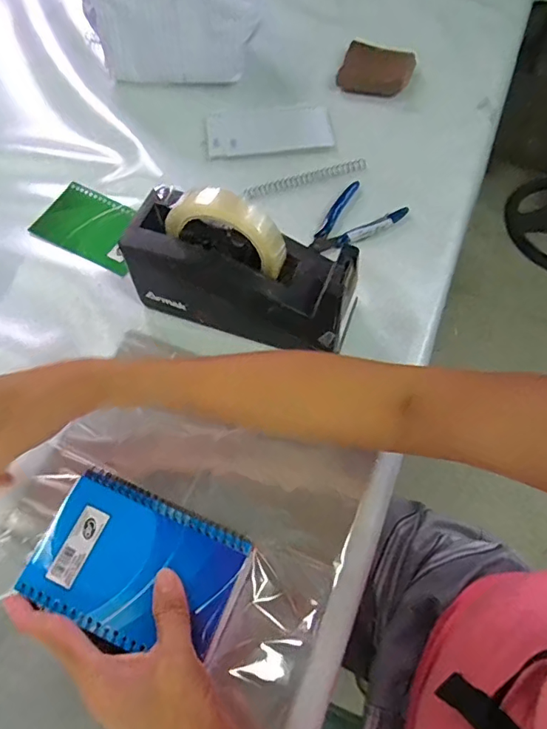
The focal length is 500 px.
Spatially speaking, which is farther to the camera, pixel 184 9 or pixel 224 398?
pixel 184 9

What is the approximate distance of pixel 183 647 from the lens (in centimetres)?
28.0

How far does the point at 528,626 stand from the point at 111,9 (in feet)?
2.529

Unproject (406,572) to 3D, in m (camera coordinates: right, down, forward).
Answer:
(0.142, 0.222, 0.529)

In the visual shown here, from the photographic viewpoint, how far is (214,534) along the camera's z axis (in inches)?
13.35

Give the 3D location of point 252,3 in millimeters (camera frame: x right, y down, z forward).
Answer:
(-26, -438, 601)

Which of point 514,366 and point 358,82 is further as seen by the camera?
point 514,366

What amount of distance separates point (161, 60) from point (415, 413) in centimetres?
56.6

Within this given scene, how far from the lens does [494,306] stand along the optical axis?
5.364 feet

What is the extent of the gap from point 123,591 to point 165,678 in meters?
0.071

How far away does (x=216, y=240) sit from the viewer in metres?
0.410

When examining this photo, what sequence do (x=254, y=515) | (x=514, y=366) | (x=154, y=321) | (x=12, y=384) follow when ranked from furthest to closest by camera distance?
(x=514, y=366) → (x=154, y=321) → (x=254, y=515) → (x=12, y=384)

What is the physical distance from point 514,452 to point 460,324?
1.199m

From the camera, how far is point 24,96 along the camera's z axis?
62.5 centimetres

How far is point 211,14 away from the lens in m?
0.540

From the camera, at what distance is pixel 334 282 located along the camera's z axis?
15.43 inches

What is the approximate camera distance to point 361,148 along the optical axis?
596 mm

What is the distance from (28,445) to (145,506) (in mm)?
89

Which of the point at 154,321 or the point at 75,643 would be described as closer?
the point at 75,643

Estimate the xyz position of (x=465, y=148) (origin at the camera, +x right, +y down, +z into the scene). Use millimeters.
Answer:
(229, -258, 592)

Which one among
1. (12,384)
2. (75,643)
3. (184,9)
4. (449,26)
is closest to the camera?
(75,643)

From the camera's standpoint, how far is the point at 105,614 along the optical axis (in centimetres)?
31.5

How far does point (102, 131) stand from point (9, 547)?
474 mm
